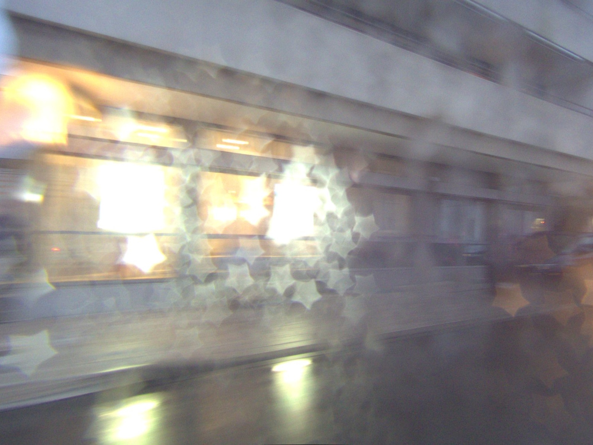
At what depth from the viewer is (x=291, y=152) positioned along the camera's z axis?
873 cm

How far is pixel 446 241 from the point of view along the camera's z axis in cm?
1091

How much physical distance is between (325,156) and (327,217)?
1444 mm

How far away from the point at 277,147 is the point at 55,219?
4.65m

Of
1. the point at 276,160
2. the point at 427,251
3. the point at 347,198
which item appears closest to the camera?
the point at 276,160

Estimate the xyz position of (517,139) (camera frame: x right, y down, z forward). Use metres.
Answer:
(6.00, -2.14, 9.68)

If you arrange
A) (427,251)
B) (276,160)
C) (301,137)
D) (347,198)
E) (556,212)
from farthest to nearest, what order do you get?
(556,212) > (427,251) > (347,198) > (301,137) > (276,160)

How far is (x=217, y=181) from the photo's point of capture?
7.93 m

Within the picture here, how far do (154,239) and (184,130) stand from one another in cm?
216

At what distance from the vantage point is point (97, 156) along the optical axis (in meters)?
6.64

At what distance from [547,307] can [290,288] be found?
5.52 m

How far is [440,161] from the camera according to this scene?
10.6m

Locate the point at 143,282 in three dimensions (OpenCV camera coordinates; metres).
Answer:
(-2.83, 1.07, 6.88)

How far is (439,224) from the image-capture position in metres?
11.3

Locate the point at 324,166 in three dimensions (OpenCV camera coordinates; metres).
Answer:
(0.65, -1.25, 8.50)

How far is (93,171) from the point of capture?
6697 millimetres

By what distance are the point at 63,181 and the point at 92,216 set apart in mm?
712

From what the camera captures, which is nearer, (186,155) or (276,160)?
(186,155)

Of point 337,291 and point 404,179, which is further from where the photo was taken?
point 404,179

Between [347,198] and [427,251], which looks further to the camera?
[427,251]

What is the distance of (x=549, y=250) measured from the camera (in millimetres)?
7859

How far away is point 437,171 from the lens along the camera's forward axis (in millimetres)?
11163

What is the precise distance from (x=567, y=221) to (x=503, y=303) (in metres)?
9.19
